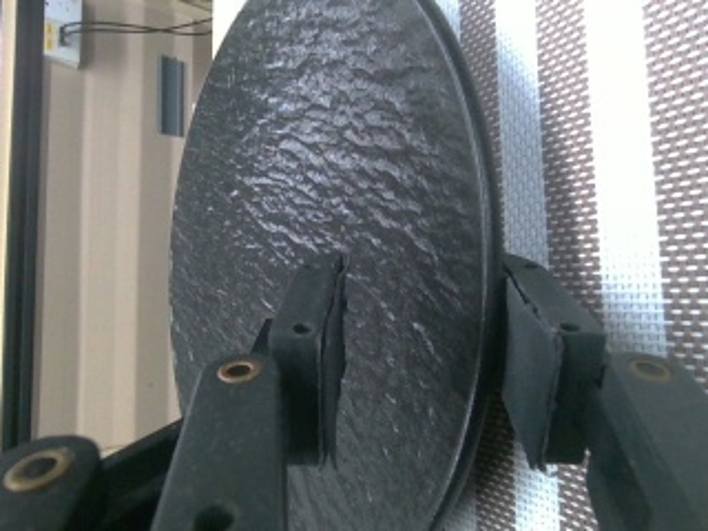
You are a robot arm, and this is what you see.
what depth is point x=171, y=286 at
25.3cm
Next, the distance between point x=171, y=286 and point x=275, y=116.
11.7cm
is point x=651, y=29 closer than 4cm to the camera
No
